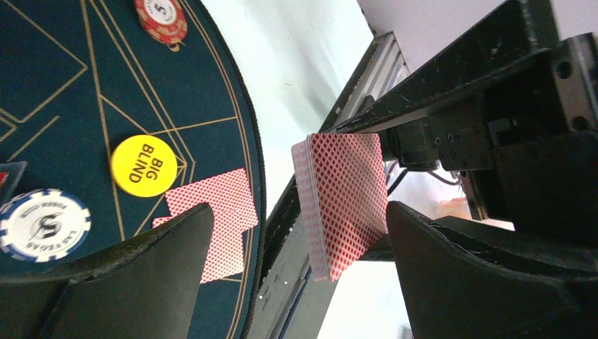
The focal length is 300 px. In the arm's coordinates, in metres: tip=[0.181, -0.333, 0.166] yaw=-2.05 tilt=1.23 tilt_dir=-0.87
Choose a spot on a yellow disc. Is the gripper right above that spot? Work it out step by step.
Yellow disc: pixel (144, 160)
Spot straight below the gripper: (296, 206)
Offset right in the image ≈ -0.019 m
Offset up in the image ≈ 0.042 m
Image right, in the arm's axes = (cos(yaw), sin(yaw)) = (cos(-2.05), sin(-2.05)) = (-0.461, -0.887)
Image up, in the arm's axes = (-sin(yaw), cos(yaw)) = (0.887, -0.461)
Move = offset right × image right + offset up × image up = -0.019 × (-0.461, -0.887) + 0.042 × (0.887, -0.461) = (0.046, -0.003) m
Target = tip + move = (0.181, -0.333) + (0.046, -0.003) = (0.227, -0.336) m
Length of the move = √(0.046² + (-0.003)²) = 0.046 m
Lined up (within 0.02 m)? 0.046 ≥ 0.02, so no
